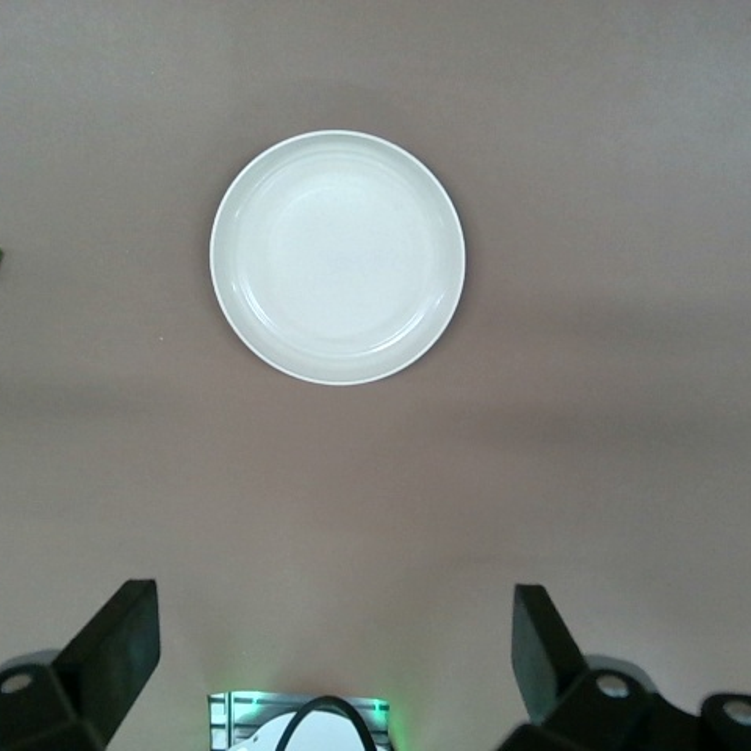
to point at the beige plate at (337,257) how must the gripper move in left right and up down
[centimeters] 2.1 cm to the left; 11.8 cm up.
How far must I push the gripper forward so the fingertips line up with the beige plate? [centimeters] Around 33.8 cm.
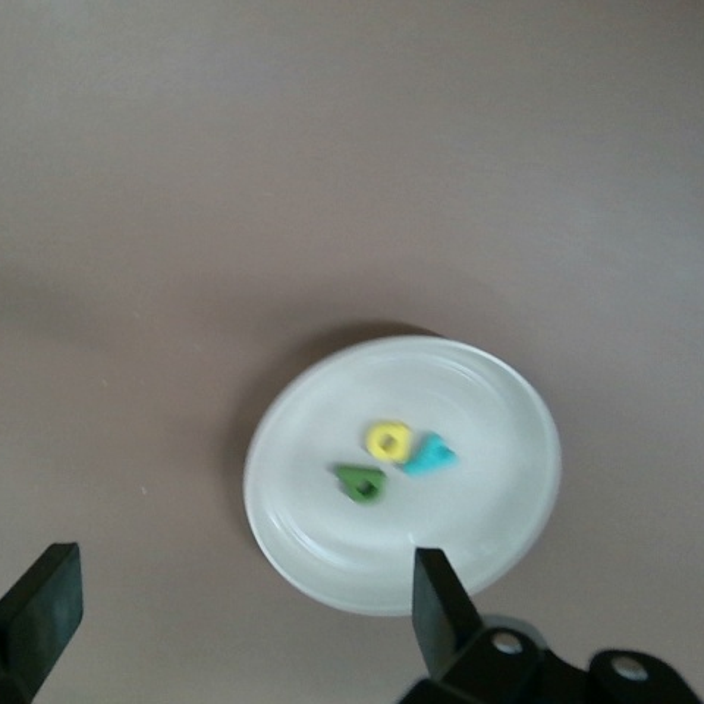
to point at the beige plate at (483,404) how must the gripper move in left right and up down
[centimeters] 13.5 cm to the right; 0.6 cm up.
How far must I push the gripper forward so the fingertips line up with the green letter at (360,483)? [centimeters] Around 20.1 cm.
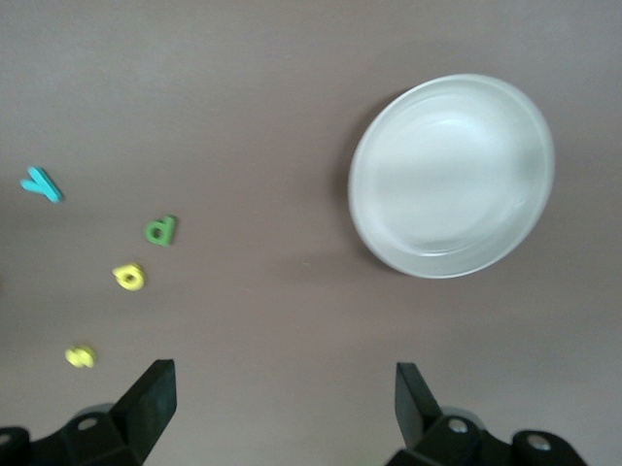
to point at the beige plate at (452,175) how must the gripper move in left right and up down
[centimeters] 15.3 cm to the right; 9.4 cm up.
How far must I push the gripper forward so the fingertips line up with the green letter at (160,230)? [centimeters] Around 22.8 cm.
